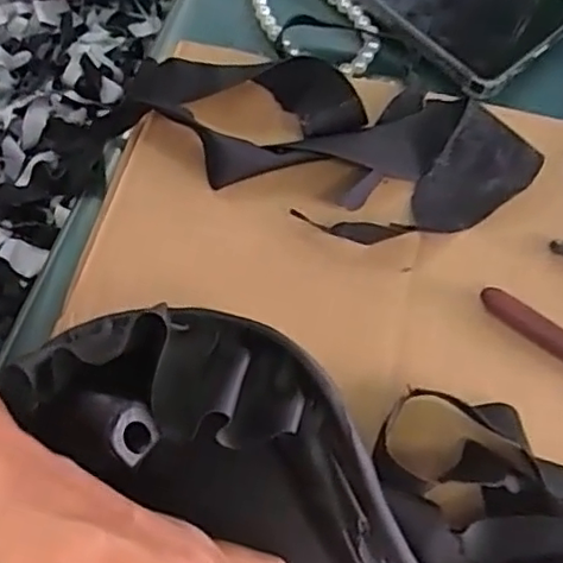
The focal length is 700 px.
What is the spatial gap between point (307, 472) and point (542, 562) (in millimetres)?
92

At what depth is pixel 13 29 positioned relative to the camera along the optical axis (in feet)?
3.87

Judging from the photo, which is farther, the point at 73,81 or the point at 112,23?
the point at 112,23

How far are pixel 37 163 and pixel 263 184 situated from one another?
837mm

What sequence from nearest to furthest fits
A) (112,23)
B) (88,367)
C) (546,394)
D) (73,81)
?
(88,367) → (546,394) → (73,81) → (112,23)

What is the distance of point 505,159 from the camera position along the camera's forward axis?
1.007 ft

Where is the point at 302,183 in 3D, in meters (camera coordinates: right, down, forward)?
(0.008, -0.042, 0.301)

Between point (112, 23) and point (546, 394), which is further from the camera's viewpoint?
point (112, 23)

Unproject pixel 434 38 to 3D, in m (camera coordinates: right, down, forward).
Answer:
(0.072, -0.117, 0.344)

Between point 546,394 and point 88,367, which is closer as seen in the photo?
point 88,367

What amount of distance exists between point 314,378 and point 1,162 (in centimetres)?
97.1

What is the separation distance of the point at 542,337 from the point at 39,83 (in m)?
1.03

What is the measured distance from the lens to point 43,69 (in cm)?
111.9

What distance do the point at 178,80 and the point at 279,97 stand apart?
1.93 inches

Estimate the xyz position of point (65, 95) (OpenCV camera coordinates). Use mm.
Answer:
(-351, -303, 1088)

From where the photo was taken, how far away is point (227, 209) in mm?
294

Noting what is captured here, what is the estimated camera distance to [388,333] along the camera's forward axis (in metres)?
0.28

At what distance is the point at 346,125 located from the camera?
307 millimetres

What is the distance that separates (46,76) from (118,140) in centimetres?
90.1

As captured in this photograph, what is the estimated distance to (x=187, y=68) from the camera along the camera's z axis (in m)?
0.32

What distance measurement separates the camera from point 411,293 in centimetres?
28.9

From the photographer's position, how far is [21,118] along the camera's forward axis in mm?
1060

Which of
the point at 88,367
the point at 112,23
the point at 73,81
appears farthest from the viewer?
the point at 112,23
